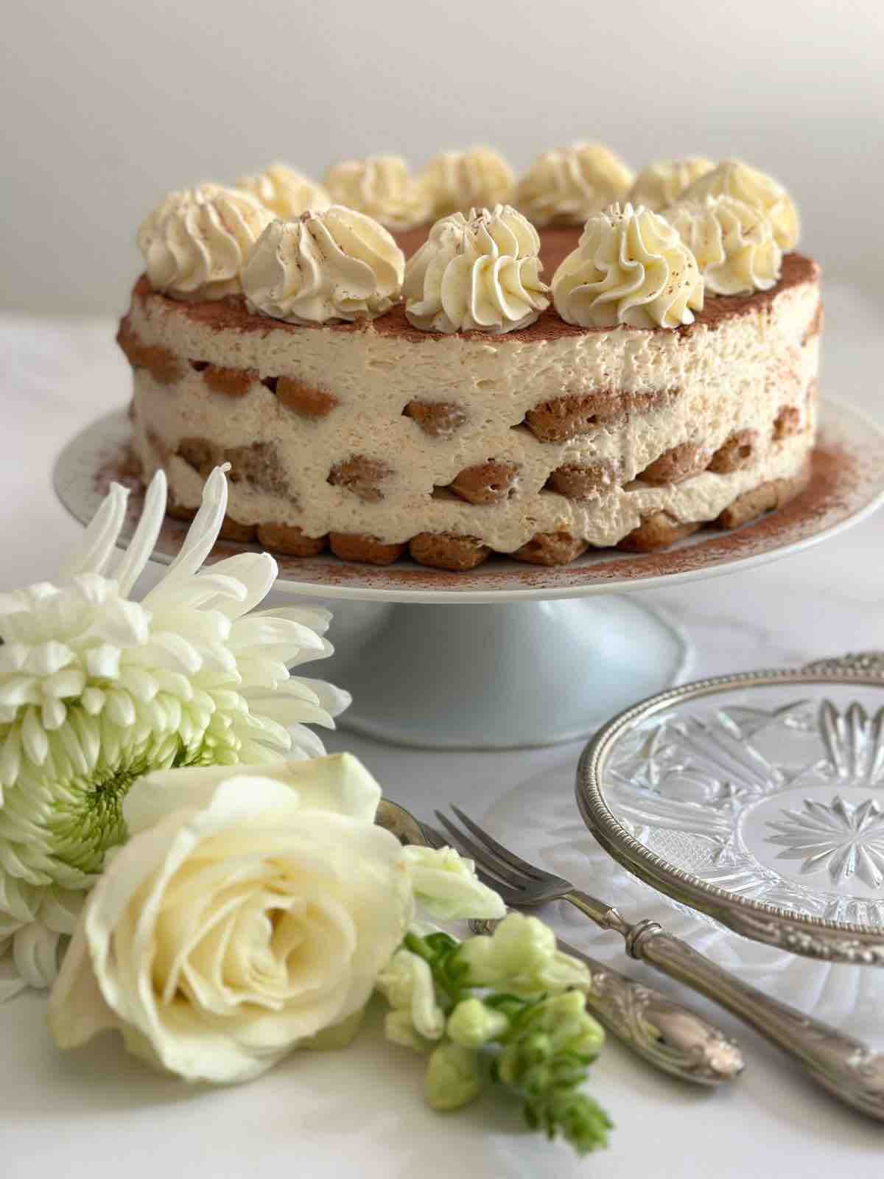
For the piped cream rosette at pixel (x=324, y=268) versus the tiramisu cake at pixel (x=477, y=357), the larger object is the tiramisu cake.
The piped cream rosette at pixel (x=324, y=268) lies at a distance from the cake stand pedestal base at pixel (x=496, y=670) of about 152 millimetres.
